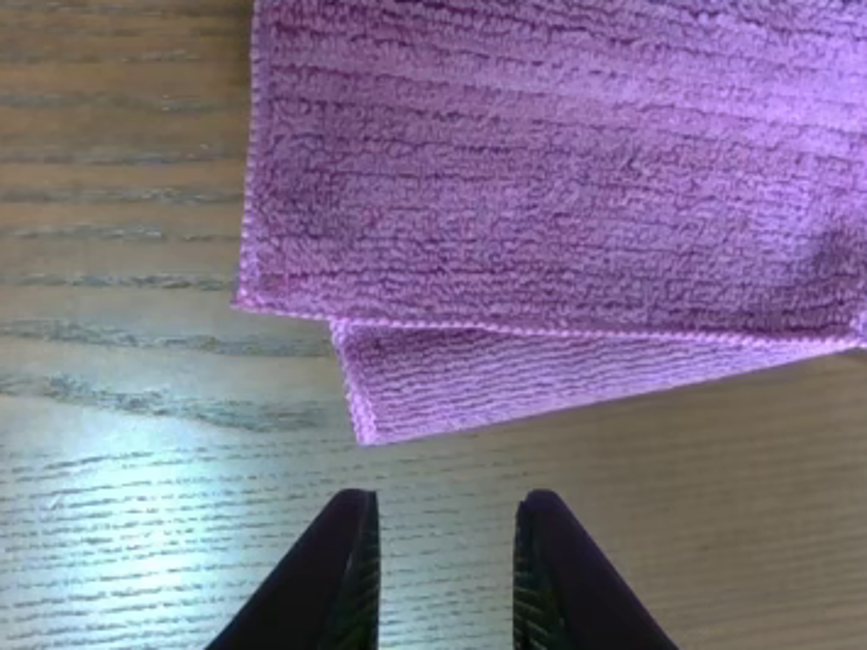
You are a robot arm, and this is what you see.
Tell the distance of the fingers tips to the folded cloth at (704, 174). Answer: 123 millimetres from the fingertips.
